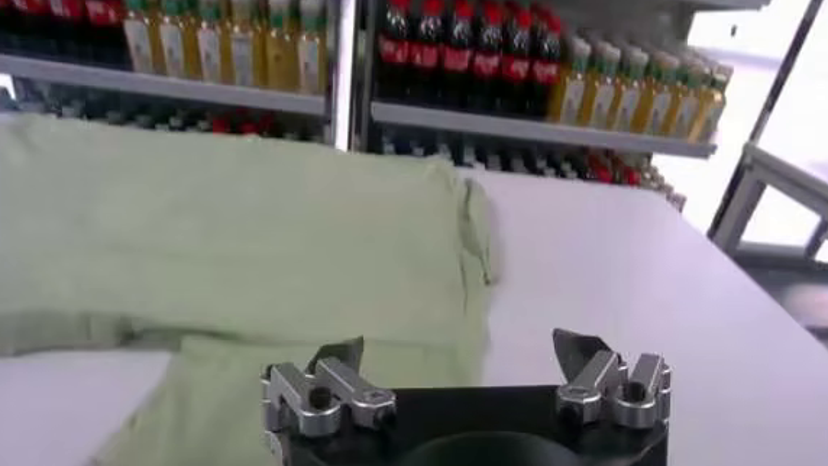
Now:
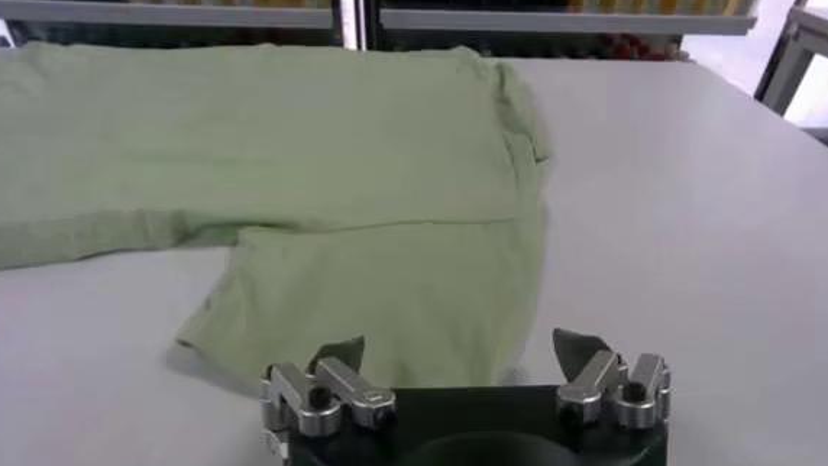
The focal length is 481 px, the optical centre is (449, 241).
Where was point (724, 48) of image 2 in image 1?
[689, 168]
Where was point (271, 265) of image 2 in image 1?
[208, 377]
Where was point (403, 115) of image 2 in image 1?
[369, 222]
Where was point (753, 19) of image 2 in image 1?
[714, 146]
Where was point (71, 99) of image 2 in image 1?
[50, 176]
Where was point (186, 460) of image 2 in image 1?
out of view
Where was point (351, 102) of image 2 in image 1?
[321, 204]
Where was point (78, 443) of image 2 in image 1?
out of view
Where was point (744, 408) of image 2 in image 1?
out of view
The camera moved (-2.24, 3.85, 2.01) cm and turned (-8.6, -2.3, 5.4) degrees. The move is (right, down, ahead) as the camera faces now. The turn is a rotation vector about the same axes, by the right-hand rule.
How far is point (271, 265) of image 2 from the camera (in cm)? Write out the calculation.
Same point in image 1: (208, 377)
Lens distortion: small
Corrected for the turn = (208, 377) rotated by (8.6, 2.3, -5.4) degrees = (249, 320)
Parallax in y = 320 - 265 = 55 px
Pixels from centre = 320 - 241 = 79 px
Depth = (focal length * move down - pixels from centre * move ahead) / parallax = (481 * 3.85 - 79 * 2.01) / 55 = (1851.85 - 158.79) / 55 = 1693.06 / 55 = 30.8 cm
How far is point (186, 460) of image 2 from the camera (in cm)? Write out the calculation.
Same point in image 1: out of view, so can't triangulate
Depth ≈ 20.3 cm
